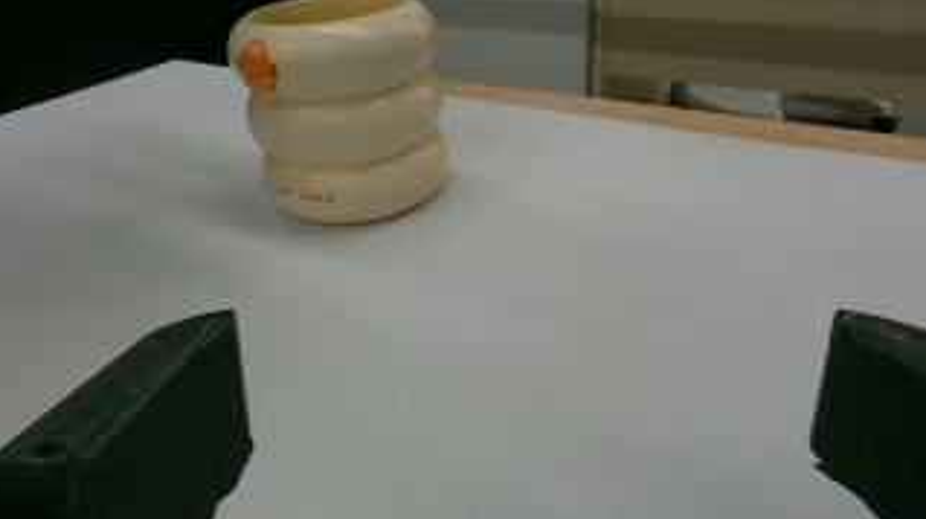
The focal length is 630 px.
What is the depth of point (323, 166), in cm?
31.0
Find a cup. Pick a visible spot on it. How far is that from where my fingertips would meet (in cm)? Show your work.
Where the fingertips would meet: pixel (522, 331), depth ≈ 11.2 cm
Cup: pixel (343, 108), depth ≈ 29.4 cm
Ahead = object depth − fingertip depth = 29.4 − 11.2 = 18.2 cm
Right of the fingertips ≈ -6.9 cm
Down from the fingertips ≈ -9.3 cm
Total distance = √(ahead² + right² + down²) = √(18.2² + (-6.9)² + (-9.3)²) = 21.6 cm
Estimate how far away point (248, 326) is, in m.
0.264
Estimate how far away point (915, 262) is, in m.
0.266
